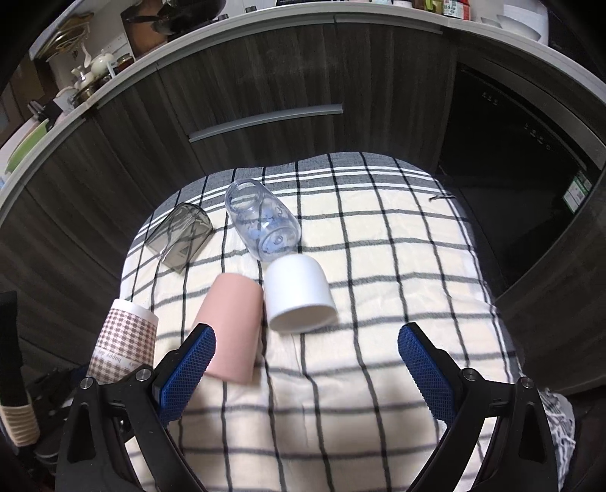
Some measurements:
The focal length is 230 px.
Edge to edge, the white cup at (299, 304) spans 6.3 cm.
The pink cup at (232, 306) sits 21.4 cm from the camera.
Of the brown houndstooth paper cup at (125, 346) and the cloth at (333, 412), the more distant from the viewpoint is the cloth.
